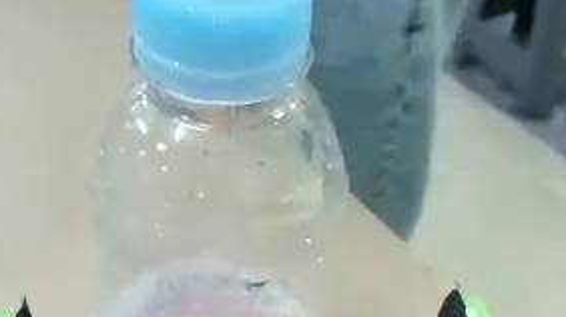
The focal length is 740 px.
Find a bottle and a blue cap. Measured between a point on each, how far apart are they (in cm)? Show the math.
Bottle: pixel (217, 185), depth ≈ 13.2 cm
Blue cap: pixel (223, 5), depth ≈ 11.3 cm
Offset across the image ≈ 2.9 cm
Depth offset = 13.2 - 11.3 = 1.9 cm
Straight-line distance = √(offset across the image² + depth offset²) = √(2.9² + 1.9²) = 3.5 cm
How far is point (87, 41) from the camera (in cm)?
42.1
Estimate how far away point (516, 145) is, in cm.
152.3
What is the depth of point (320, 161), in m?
0.138
